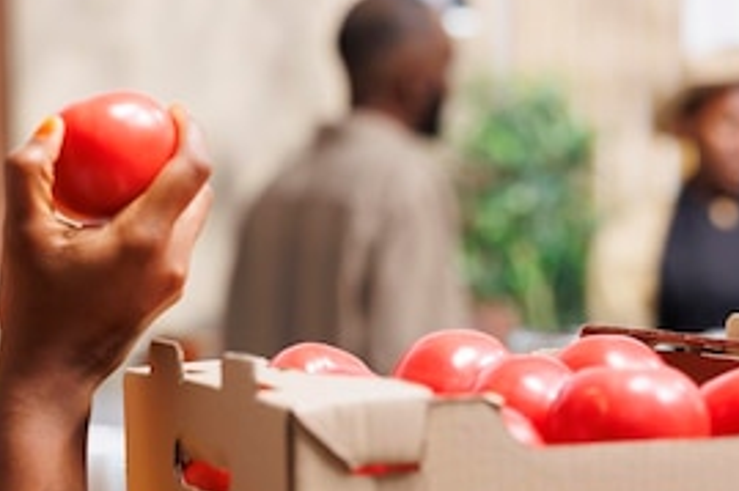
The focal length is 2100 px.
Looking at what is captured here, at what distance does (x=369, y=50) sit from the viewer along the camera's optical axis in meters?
4.10

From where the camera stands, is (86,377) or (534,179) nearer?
(86,377)

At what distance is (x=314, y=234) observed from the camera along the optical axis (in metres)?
3.91

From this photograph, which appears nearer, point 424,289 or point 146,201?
point 146,201

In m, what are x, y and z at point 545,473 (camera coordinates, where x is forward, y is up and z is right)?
(0.97, -0.10, 0.08)

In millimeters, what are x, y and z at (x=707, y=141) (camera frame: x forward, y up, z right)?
(5374, 259, 841)

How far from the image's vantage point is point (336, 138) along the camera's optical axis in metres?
3.99

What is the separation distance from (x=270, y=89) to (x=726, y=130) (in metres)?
2.04

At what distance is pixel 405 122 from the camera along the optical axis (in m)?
4.10

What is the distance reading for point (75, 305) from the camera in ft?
3.70

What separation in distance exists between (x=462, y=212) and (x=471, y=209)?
0.03 meters

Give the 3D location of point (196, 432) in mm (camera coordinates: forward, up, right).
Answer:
(1098, -98, -91)

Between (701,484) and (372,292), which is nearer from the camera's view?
(701,484)

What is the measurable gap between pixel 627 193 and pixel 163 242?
256 inches

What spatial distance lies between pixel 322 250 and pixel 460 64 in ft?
12.7

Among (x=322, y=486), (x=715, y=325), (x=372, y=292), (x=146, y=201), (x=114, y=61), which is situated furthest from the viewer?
(x=114, y=61)

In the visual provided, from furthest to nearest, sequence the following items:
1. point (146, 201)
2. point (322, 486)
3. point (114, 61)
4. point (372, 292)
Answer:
point (114, 61), point (372, 292), point (146, 201), point (322, 486)

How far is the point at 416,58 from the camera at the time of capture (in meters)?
4.08

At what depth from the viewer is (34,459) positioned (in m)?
1.14

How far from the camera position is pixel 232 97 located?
270 inches

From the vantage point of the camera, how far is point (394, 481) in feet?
3.07

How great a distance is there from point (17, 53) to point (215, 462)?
17.6ft

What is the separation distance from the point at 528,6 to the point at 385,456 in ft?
23.1
